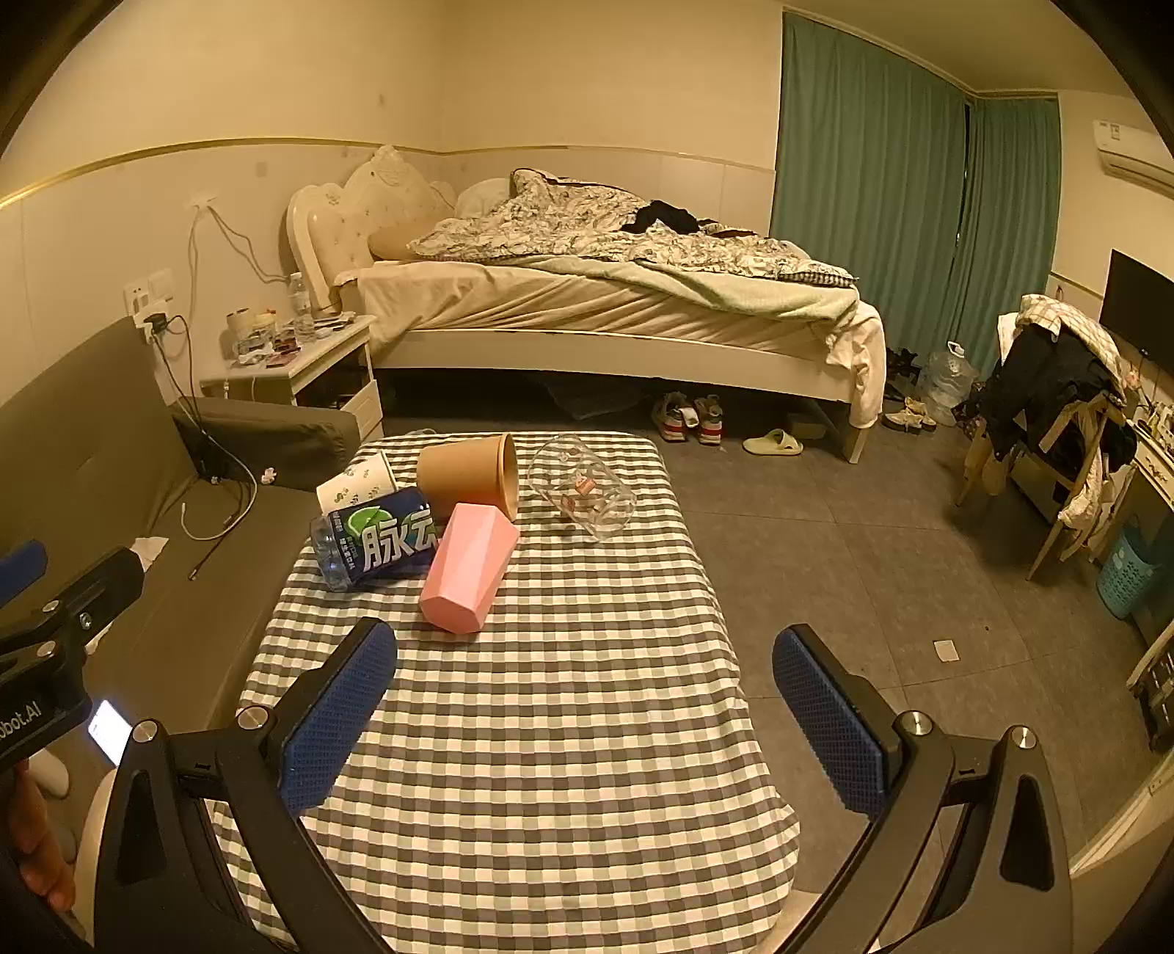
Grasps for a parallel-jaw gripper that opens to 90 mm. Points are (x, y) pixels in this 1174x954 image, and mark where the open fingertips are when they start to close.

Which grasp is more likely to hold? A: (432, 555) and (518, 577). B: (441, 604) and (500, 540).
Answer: A

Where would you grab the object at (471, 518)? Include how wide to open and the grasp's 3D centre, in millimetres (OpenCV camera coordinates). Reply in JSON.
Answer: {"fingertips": [[426, 564], [522, 576]], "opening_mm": 84, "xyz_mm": [-95, 64, 364]}

